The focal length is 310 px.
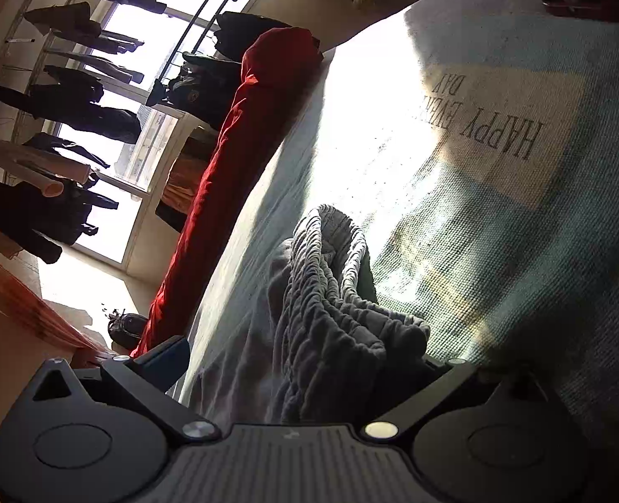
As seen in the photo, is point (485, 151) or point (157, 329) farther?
point (157, 329)

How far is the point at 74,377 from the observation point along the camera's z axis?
6.0 cm

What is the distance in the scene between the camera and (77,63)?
159.7cm

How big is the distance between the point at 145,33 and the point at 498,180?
2.742 m

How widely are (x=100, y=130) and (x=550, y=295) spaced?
2295 millimetres

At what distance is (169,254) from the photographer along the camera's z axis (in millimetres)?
2622

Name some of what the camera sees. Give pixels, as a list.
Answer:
- bunched waistband (327,282)

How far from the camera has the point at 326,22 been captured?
6.425 feet

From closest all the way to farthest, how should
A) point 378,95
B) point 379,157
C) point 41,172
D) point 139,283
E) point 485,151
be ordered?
1. point 485,151
2. point 379,157
3. point 378,95
4. point 41,172
5. point 139,283

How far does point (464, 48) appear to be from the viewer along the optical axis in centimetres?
17.1

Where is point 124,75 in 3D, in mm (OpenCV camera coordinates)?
(-1197, -1197, 1544)

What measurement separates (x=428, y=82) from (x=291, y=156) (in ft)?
1.071

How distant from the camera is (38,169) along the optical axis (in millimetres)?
1431

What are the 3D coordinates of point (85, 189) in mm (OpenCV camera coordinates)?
(-1732, -517, 1921)

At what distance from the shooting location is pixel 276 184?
20.09 inches

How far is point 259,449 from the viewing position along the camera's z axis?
0.048 meters

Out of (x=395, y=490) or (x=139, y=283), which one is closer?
(x=395, y=490)

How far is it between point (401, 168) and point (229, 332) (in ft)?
0.942
